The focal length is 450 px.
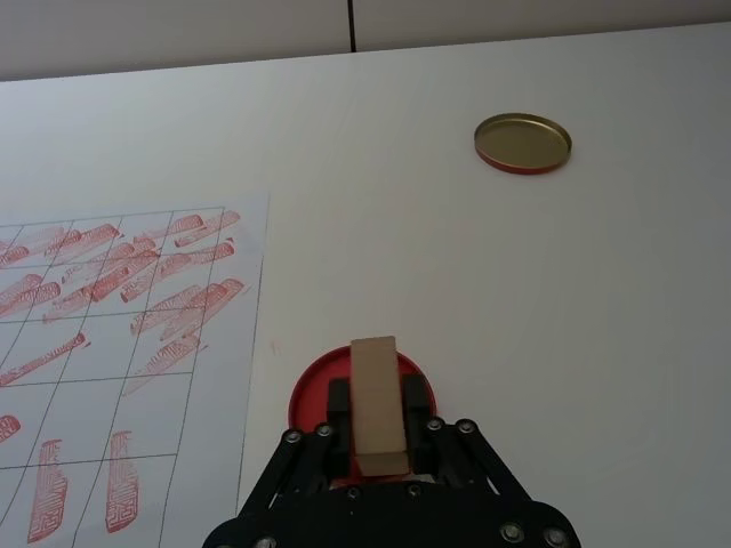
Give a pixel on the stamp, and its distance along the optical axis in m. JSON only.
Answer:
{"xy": [374, 360], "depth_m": 0.171}

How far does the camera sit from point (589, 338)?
0.750 ft

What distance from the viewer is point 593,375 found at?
0.708 ft

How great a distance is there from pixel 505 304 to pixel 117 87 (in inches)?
14.72

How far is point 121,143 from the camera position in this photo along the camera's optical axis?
1.129 feet

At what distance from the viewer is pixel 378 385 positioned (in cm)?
16.6

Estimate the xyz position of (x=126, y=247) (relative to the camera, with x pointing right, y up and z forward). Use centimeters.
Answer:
(-14.8, 1.7, 28.0)

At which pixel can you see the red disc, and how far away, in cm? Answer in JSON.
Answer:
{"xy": [311, 383], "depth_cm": 21.2}

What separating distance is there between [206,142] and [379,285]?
0.188m

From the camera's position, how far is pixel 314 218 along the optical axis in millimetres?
289

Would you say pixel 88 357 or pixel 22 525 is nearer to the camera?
pixel 22 525

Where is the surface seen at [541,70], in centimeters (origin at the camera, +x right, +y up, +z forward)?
(15.2, 17.4, 38.1)

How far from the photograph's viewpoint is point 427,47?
1.343ft

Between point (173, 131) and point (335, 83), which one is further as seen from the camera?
point (335, 83)

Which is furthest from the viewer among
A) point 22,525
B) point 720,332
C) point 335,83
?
point 335,83

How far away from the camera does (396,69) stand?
0.390 m

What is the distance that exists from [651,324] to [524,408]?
87mm

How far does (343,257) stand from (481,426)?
12.2cm

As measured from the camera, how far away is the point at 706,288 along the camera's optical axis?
0.245m
